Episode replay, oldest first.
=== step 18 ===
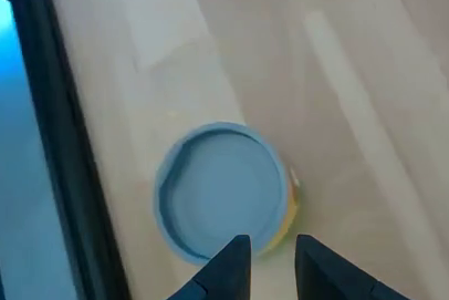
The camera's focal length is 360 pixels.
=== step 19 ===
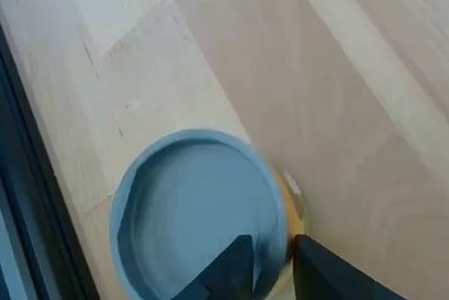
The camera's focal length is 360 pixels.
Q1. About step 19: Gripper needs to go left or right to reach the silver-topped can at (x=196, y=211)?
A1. left

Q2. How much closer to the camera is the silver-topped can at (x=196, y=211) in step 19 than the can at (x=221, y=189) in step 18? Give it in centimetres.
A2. 4.0 centimetres

